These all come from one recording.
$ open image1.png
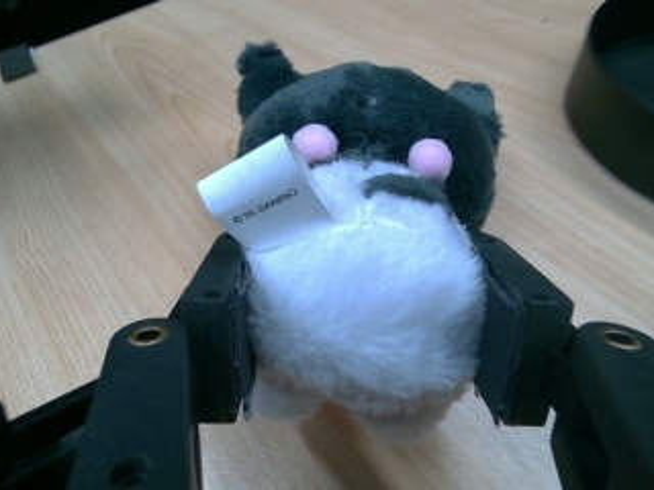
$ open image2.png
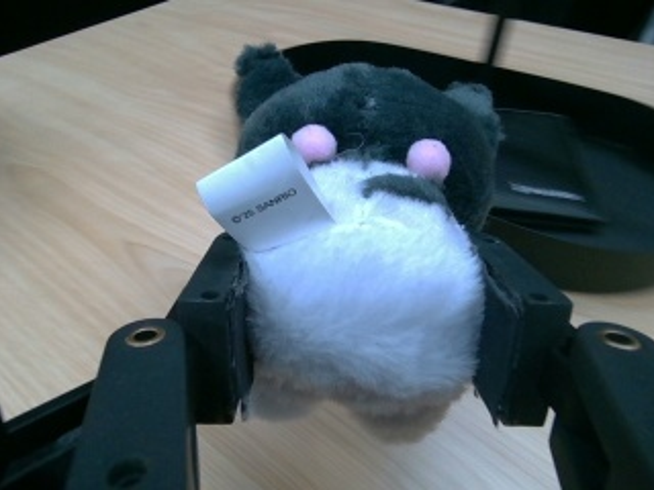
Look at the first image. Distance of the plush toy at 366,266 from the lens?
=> 7.4cm from the camera.
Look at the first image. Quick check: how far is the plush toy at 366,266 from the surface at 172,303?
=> The distance is about 9.8cm.
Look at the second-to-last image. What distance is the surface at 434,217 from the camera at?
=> Estimated at 8.0cm.
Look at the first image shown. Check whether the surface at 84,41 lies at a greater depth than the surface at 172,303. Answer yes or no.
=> yes
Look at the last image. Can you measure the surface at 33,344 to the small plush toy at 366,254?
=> Roughly 18.0cm.
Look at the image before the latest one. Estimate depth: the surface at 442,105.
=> Maybe 10.0cm.
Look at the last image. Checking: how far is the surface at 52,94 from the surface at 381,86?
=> 36.8cm or so.
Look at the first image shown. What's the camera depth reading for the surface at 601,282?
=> Looks like 14.2cm.
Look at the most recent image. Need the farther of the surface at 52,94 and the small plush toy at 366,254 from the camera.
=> My answer is the surface at 52,94.
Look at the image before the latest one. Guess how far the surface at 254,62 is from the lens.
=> I'd estimate 14.6cm.
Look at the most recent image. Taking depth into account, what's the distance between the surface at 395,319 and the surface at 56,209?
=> Approximately 24.9cm.
